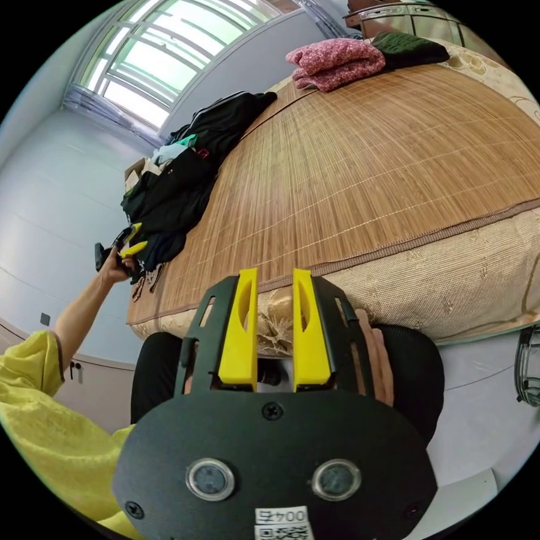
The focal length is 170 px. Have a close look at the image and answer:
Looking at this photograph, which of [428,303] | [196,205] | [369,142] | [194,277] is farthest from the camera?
[196,205]

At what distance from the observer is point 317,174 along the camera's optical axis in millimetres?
370

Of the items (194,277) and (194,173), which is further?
(194,173)

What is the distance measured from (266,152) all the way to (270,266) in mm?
518

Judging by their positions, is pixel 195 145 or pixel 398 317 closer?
pixel 398 317

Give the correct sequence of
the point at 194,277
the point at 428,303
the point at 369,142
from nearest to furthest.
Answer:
1. the point at 428,303
2. the point at 369,142
3. the point at 194,277

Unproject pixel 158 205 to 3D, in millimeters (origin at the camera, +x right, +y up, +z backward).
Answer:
(-655, 386, -876)

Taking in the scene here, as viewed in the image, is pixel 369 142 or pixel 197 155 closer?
pixel 369 142

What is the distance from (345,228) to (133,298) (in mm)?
1943

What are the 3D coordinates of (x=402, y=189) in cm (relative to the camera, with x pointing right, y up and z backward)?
(21.7, 13.6, -22.2)

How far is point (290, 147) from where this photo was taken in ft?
1.638

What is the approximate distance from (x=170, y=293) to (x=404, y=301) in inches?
31.65

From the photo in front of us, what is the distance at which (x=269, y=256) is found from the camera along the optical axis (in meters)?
0.367

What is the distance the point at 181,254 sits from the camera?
0.793 metres

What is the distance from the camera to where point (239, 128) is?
0.900 metres

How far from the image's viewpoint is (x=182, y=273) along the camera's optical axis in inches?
26.69

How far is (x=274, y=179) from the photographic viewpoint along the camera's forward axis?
1.575 feet

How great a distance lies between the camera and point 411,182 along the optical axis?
0.212 m

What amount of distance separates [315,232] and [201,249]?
46.2 centimetres

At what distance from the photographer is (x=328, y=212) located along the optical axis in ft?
1.012

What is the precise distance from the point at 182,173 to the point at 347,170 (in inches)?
34.20

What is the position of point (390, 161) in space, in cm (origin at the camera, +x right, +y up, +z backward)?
(22.8, 21.0, -25.0)

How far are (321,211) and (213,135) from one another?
1.026 metres
